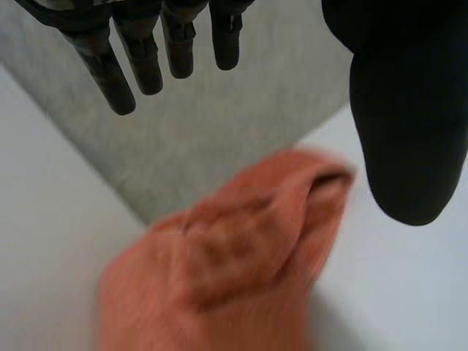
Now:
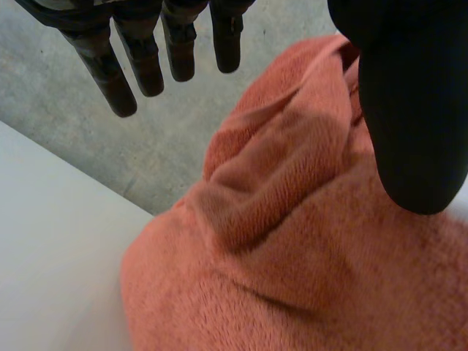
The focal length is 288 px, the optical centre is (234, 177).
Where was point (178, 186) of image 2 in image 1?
[164, 196]
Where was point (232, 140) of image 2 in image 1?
[217, 209]
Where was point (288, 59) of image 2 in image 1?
[279, 161]
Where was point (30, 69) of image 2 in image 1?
[68, 58]
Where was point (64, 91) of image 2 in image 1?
[92, 86]
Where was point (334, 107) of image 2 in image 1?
[291, 228]
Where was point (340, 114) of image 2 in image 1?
[293, 236]
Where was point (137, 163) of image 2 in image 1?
[136, 166]
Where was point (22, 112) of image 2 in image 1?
[49, 93]
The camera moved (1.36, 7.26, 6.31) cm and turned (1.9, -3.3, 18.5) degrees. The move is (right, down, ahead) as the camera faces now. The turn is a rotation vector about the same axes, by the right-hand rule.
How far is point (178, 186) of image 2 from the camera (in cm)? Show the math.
Match in image 1: (164, 196)
Lens distortion: small
Without the rotation = (164, 196) rotated by (-1.9, 3.3, -18.5) degrees = (192, 224)
Shift in y = 224 - 186 = 38 px
Pixels from centre = 224 - 177 = 47 px
Depth = (focal length × move down - pixels from centre × move ahead) / shift = (288 × 7.26 - 47 × 6.31) / 38 = (2090.88 - 296.57) / 38 = 1794.31 / 38 = 47.2 cm
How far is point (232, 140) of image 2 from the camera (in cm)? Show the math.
Match in image 1: (217, 209)
Lens distortion: small
Without the rotation = (217, 209) rotated by (-1.9, 3.3, -18.5) degrees = (246, 220)
Shift in y = 220 - 140 = 80 px
Pixels from centre = 220 - 177 = 43 px
Depth = (focal length × move down - pixels from centre × move ahead) / shift = (288 × 7.26 - 43 × 6.31) / 80 = (2090.88 - 271.33) / 80 = 1819.55 / 80 = 22.7 cm
